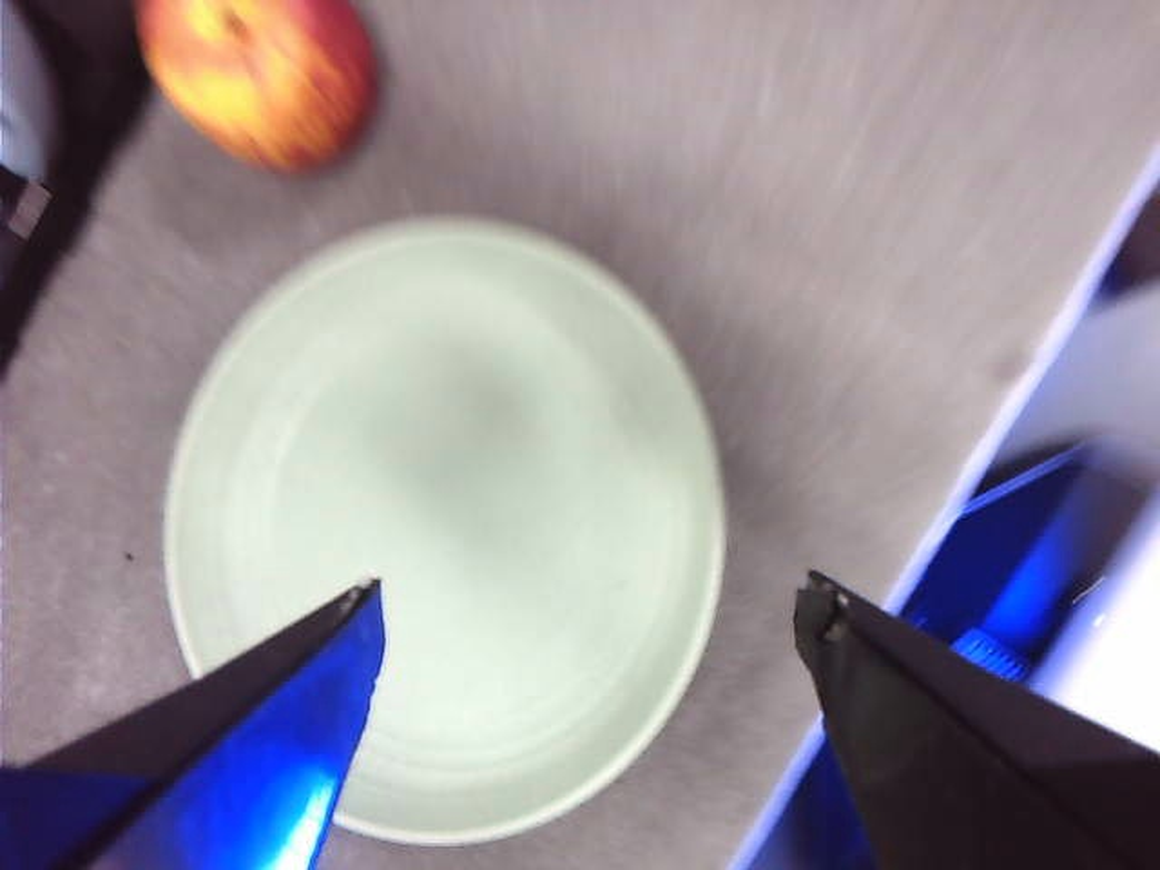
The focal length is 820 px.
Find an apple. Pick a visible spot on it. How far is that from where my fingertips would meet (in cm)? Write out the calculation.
Where the fingertips would meet: at (592, 602), depth ≈ 13.3 cm
Apple: at (272, 77), depth ≈ 26.4 cm
Forward = object depth - fingertip depth = 26.4 - 13.3 = 13.1 cm
Right of the fingertips ≈ -10.2 cm
Down from the fingertips ≈ -14.2 cm
Total distance = sqrt(forward^2 + right^2 + down^2) = sqrt(13.1^2 + (-10.2)^2 + (-14.2)^2) = 21.8 cm
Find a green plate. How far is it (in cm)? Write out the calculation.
Location: (448, 415)
Edges: (249, 316), (655, 732)
Apparent size = sqrt((655 - 249)^2 + (732 - 316)^2) = 581 px
Real size ≈ 20.0 cm
Depth = focal length * real size / apparent size = 820 * 20.0 / 581 = 28.2 cm
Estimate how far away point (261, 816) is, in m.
0.070
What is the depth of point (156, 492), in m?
0.333
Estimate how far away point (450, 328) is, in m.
0.299
